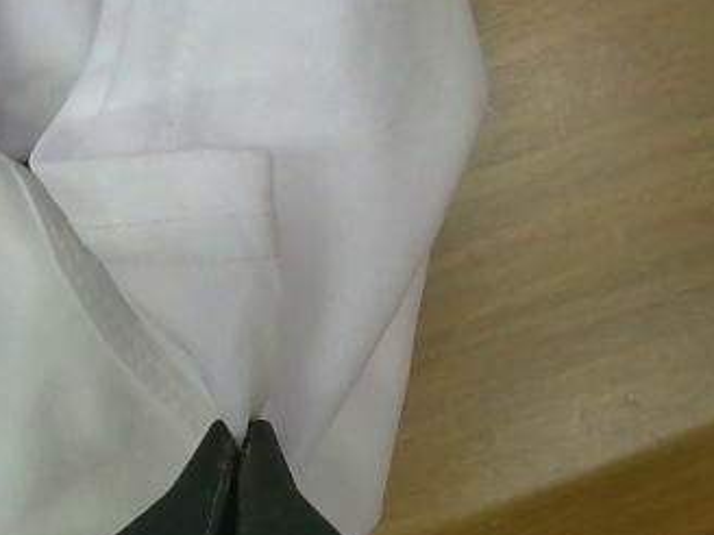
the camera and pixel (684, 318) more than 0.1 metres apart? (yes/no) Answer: yes
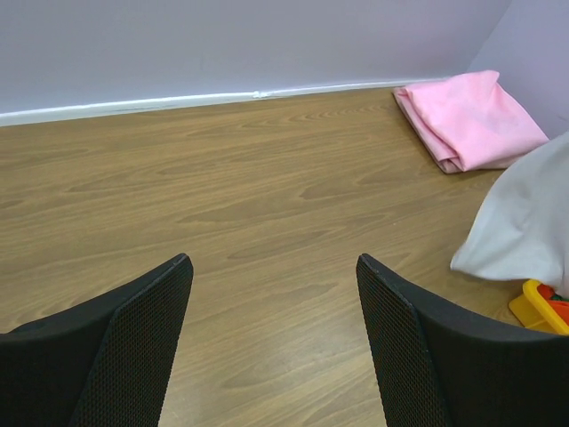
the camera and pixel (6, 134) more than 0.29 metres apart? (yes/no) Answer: yes
